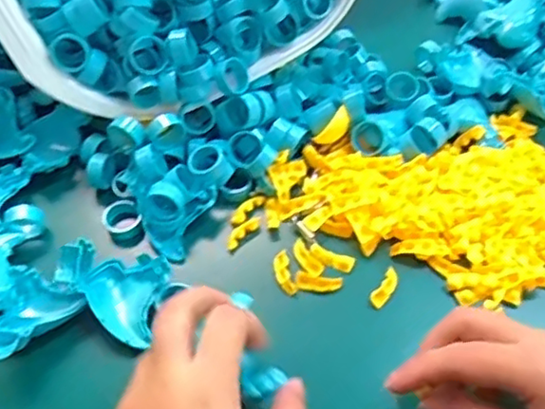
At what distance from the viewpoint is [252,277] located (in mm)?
423

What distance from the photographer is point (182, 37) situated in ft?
1.409

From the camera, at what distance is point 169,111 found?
0.449 meters

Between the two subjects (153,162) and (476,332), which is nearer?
(476,332)

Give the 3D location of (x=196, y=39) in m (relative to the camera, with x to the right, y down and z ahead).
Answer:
(-0.056, -0.121, 0.459)

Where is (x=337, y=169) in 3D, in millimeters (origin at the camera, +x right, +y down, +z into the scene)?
(47, -25, 451)

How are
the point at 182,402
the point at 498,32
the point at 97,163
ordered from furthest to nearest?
the point at 498,32 → the point at 97,163 → the point at 182,402

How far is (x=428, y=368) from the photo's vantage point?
326mm

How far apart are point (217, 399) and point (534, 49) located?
15.83 inches

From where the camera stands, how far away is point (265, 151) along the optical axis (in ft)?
1.462

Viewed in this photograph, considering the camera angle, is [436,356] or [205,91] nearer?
[436,356]

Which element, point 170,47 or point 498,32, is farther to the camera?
point 498,32

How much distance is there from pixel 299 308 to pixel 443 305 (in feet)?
0.309

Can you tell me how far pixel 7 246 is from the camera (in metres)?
0.413

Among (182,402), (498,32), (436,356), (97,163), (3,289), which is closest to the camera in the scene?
(182,402)

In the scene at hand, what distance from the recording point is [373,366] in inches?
15.55

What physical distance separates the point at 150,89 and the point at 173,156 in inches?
1.94

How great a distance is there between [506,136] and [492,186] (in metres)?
0.068

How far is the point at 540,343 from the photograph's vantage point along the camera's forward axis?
313mm

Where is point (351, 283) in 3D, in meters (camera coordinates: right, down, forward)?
(0.053, 0.052, 0.413)

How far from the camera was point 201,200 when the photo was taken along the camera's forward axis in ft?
1.419

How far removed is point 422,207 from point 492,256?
57 mm
